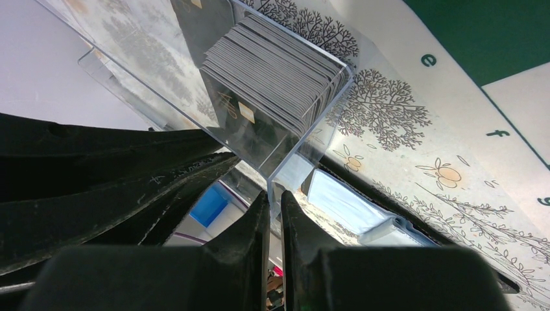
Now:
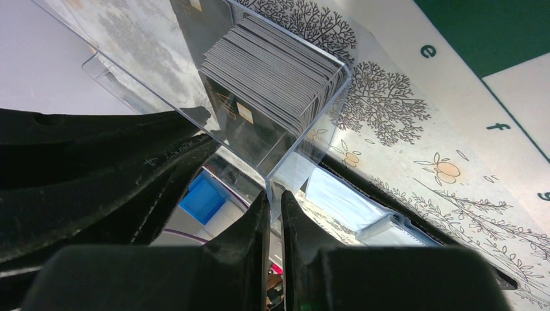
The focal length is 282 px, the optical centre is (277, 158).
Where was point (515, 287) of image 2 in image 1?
[517, 290]
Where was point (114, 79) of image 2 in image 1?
[118, 83]
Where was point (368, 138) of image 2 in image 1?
[369, 143]
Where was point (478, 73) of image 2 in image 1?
[478, 82]
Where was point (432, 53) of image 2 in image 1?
[433, 62]
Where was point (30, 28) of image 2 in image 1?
[36, 33]
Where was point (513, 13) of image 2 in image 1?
[510, 26]
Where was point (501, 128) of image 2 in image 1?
[501, 135]
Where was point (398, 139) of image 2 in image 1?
[400, 144]
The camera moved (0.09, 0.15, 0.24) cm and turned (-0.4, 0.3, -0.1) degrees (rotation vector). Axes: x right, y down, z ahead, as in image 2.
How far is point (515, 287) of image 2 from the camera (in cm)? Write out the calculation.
Same point in image 1: (517, 290)
Lens distortion: small
With the camera's turn undone = (517, 290) rotated by (0.4, -0.3, 0.1) degrees = (513, 287)
Shift in x = 513 − 515 = -2 px, too small to triangulate
Estimated depth ≈ 17.3 cm
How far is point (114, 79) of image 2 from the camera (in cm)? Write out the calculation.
Same point in image 1: (118, 83)
Lens distortion: small
With the camera's turn undone = (118, 83) rotated by (0.4, -0.3, 0.1) degrees = (116, 80)
Shift in x = 116 − 114 = 2 px, too small to triangulate
Estimated depth ≈ 66.2 cm
